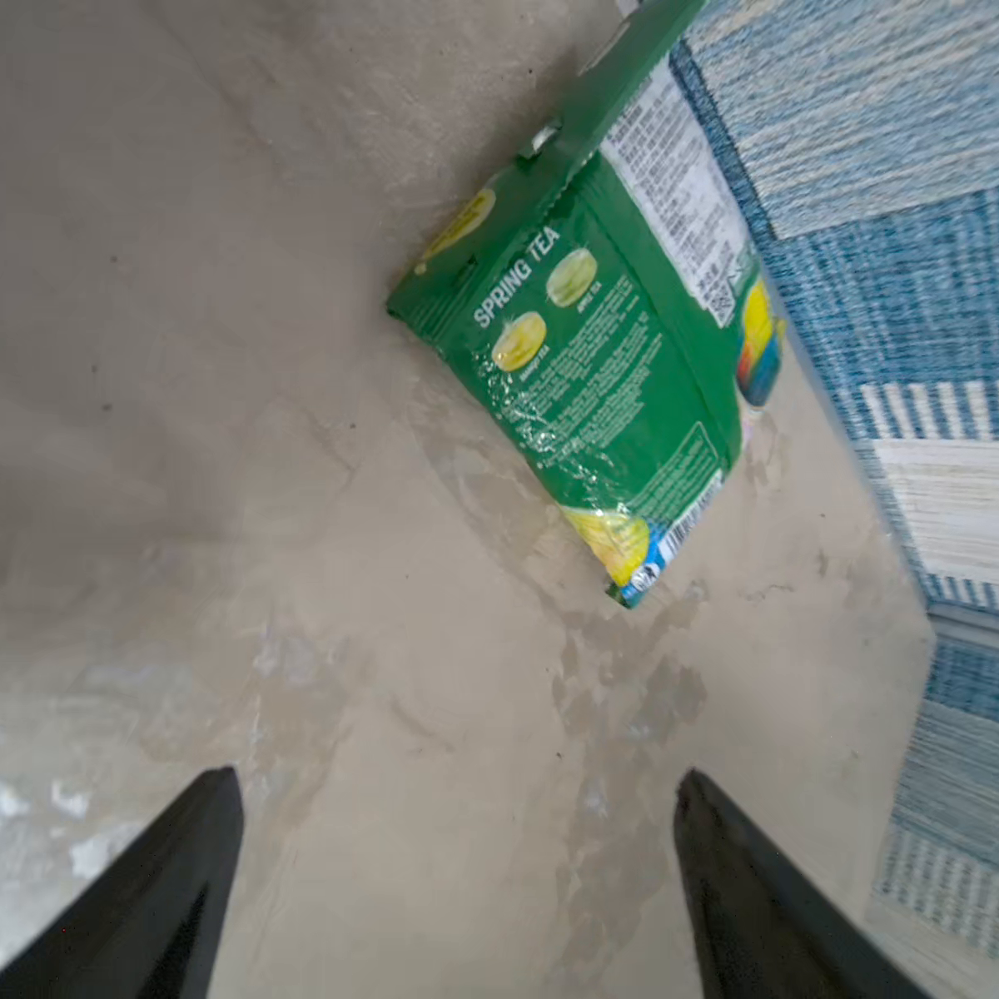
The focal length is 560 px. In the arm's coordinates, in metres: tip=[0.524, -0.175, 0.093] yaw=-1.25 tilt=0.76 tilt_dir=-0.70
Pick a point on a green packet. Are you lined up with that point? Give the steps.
Green packet: pixel (594, 371)
Spot straight below the gripper: (282, 670)
Error right in the picture ≈ 0.086 m
Error up in the picture ≈ 0.076 m
Picture right, in the arm's axes = (cos(yaw), sin(yaw)) = (cos(-1.25), sin(-1.25)) = (0.315, -0.949)
Picture up, in the arm's axes = (-sin(yaw), cos(yaw)) = (0.949, 0.315)
Move = error right × picture right + error up × picture up = 0.086 × (0.315, -0.949) + 0.076 × (0.949, 0.315) = (0.099, -0.058) m
New position = tip + move = (0.524, -0.175) + (0.099, -0.058) = (0.623, -0.233) m
Distance to move = √(0.099² + (-0.058)²) = 0.115 m
Lined up (within 0.02 m)? 0.115 ≥ 0.02, so no
